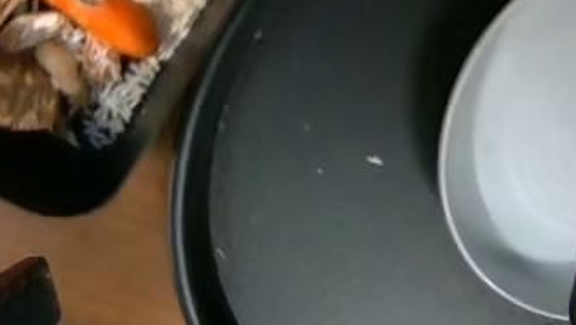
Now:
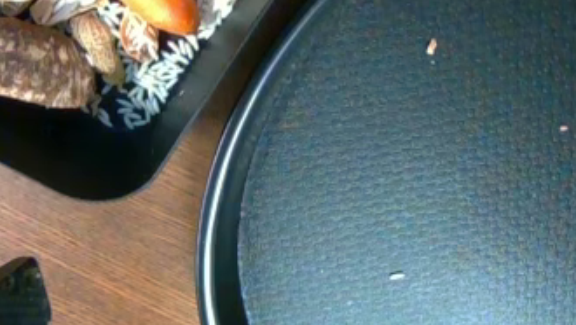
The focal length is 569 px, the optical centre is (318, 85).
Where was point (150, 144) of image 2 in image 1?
[115, 159]
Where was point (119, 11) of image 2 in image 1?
[82, 36]
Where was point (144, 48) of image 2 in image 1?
[106, 70]
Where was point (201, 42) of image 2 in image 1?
[162, 64]
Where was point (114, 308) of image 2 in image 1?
[87, 322]
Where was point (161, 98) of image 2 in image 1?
[125, 118]
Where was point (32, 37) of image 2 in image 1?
out of view
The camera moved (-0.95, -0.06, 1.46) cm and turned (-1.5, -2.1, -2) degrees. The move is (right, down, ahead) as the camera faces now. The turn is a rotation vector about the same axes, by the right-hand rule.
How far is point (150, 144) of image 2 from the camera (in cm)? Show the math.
Match in image 1: (115, 159)
Lens distortion: small
With the camera's turn undone = (115, 159) rotated by (1.5, 2.1, 2) degrees = (137, 136)
Parallax in x = 137 - 150 = -13 px
Pixels from centre = 137 - 318 = -181 px
Depth = (focal length * move right - pixels from centre * move ahead) / parallax = (569 * (-0.95) - (-181) * 1.46) / (-13) = (-540.55 - (-264.26)) / (-13) = -276.29 / (-13) = 21.3 cm
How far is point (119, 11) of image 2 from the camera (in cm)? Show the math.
Match in image 1: (82, 36)
Lens distortion: small
With the camera's turn undone = (82, 36) rotated by (1.5, 2.1, 2) degrees = (108, 14)
Parallax in x = 108 - 119 = -11 px
Pixels from centre = 108 - 318 = -210 px
Depth = (focal length * move right - pixels from centre * move ahead) / parallax = (569 * (-0.95) - (-210) * 1.46) / (-11) = (-540.55 - (-306.6)) / (-11) = -233.95 / (-11) = 21.3 cm
